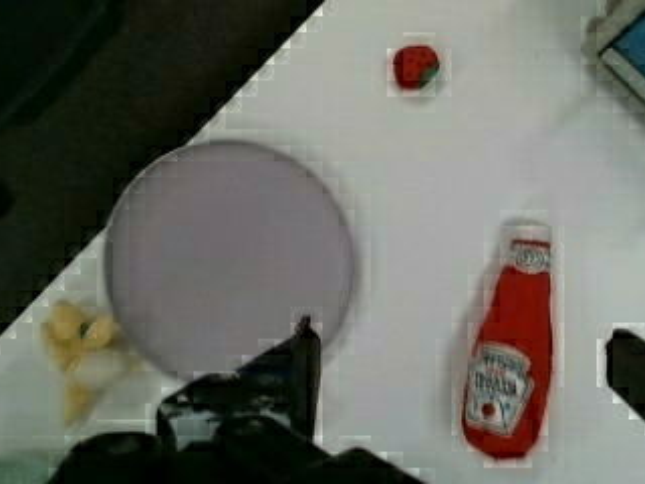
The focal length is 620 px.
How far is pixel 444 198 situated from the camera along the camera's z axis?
21.57 inches

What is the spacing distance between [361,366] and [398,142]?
199 mm

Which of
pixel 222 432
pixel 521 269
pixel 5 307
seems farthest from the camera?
pixel 5 307

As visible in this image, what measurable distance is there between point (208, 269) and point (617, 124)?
386 mm

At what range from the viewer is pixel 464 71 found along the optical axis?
0.541 meters

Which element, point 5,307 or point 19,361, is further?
point 5,307

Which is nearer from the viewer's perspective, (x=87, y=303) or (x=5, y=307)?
(x=87, y=303)

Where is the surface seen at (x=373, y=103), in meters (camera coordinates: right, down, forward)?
(0.045, -0.120, 0.539)

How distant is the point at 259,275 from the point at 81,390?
0.175m

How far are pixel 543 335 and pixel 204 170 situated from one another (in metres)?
0.316

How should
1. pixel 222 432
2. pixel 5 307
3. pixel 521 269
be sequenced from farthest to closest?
pixel 5 307
pixel 521 269
pixel 222 432

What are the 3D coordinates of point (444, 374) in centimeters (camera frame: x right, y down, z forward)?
(10.8, 11.7, 55.0)

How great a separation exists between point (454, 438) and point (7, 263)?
44.74 inches

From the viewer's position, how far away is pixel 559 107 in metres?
0.548

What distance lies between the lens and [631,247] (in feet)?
1.812

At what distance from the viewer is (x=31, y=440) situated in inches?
21.20

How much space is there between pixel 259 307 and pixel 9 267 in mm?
1024

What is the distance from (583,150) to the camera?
55.1 centimetres

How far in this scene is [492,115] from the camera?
54.5cm

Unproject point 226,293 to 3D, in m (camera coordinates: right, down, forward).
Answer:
(-0.082, 0.044, 0.539)

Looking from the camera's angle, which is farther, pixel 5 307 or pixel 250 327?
pixel 5 307

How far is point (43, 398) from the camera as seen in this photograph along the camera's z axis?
53.8 cm

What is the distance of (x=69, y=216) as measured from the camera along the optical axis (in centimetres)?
135.4
